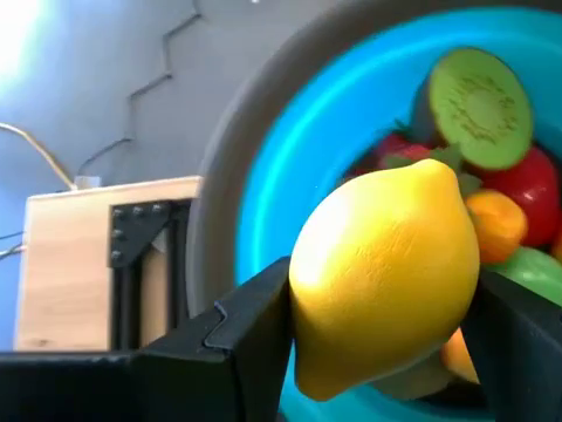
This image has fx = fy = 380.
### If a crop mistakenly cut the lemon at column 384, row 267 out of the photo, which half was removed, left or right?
right

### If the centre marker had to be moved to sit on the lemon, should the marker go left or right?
right

